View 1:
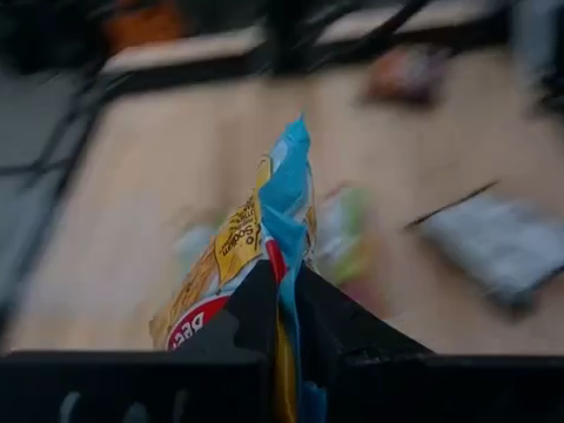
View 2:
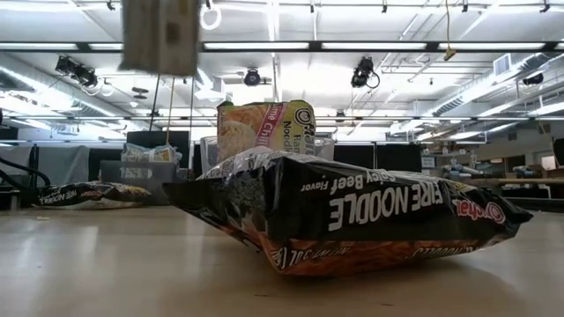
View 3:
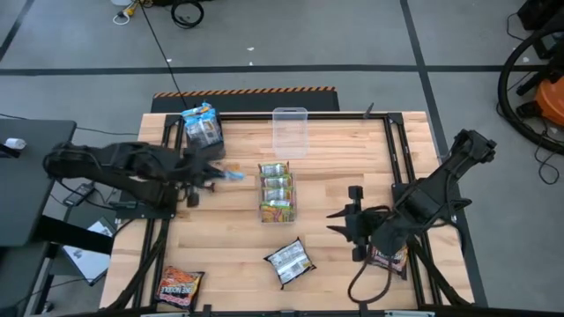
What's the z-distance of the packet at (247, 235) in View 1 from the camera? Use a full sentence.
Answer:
The packet at (247, 235) in View 1 sits 11.3 cm from the camera.
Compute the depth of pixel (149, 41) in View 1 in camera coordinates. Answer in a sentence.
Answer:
The camera's distance to pixel (149, 41) in View 1 comes out to 235.8 cm.
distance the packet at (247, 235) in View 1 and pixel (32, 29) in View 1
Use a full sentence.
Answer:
In the real scene, the packet at (247, 235) in View 1 and pixel (32, 29) in View 1 are separated by 329.6 cm, point to point.
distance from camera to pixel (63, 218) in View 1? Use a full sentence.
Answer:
The z-distance from the camera to pixel (63, 218) in View 1 is 55.3 cm.
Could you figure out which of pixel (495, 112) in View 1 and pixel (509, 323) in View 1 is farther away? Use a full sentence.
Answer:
From the camera's viewpoint, the farther of pixel (495, 112) in View 1 and pixel (509, 323) in View 1 is pixel (495, 112) in View 1.
